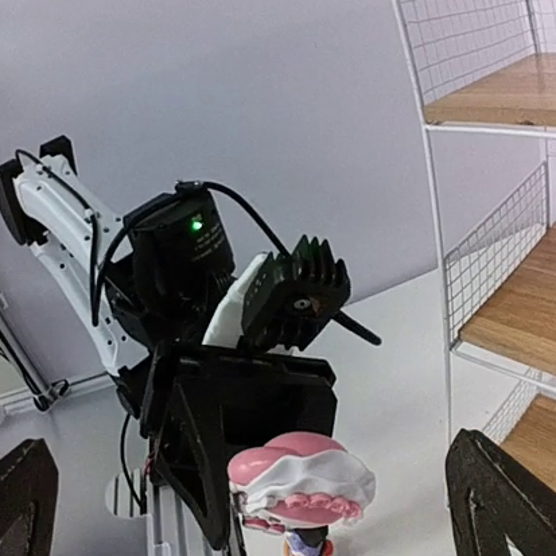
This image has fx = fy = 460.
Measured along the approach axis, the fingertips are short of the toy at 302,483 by 27 mm.
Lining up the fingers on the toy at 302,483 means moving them 18 mm to the right and 49 mm down.
